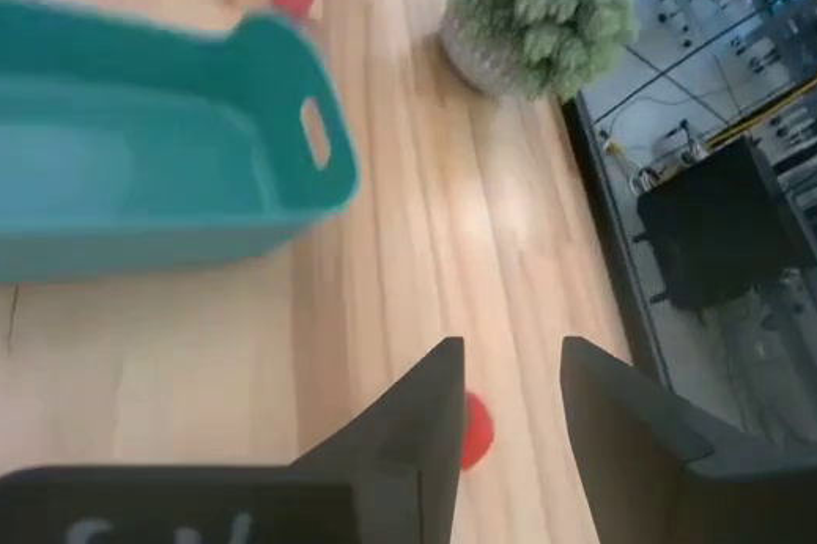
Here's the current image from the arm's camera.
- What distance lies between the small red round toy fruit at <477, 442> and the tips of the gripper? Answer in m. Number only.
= 0.145
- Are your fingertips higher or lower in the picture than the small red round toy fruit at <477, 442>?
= higher
